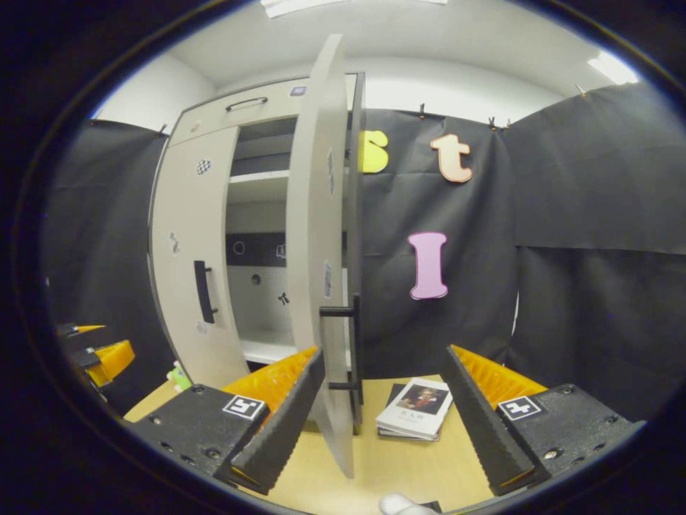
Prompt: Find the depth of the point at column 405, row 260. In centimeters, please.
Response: 41.4 cm.

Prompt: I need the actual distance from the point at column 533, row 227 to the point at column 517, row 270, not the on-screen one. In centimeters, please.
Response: 11.7 cm.

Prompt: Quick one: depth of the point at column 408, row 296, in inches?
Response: 16.7 in.

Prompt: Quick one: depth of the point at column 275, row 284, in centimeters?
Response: 37.4 cm.

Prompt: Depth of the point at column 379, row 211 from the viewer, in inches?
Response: 15.9 in.

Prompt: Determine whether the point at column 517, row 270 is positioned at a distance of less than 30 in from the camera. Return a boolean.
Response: True

